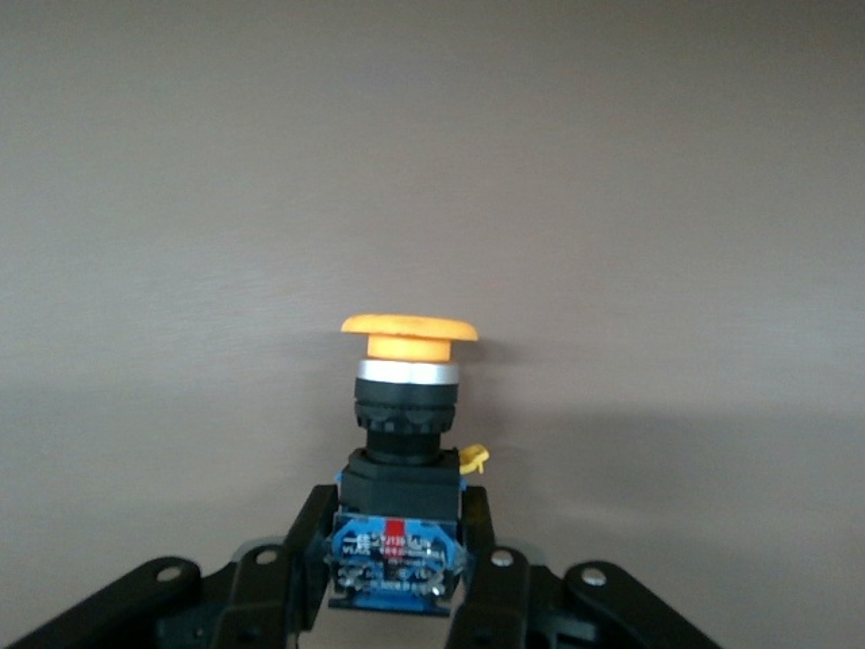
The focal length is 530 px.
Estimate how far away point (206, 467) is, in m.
0.182
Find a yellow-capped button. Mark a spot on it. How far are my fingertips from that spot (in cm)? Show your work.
Where the fingertips would meet: at (401, 517), depth ≈ 16.4 cm
Yellow-capped button: at (422, 338), depth ≈ 14.3 cm
Forward = object depth − fingertip depth = 14.3 − 16.4 = -2.1 cm
Right of the fingertips ≈ 0.7 cm
Down from the fingertips ≈ -5.6 cm
Total distance = √(forward² + right² + down²) = √((-2.1)² + 0.7² + (-5.6)²) = 6.0 cm
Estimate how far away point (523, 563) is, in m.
0.115
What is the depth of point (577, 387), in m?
0.180
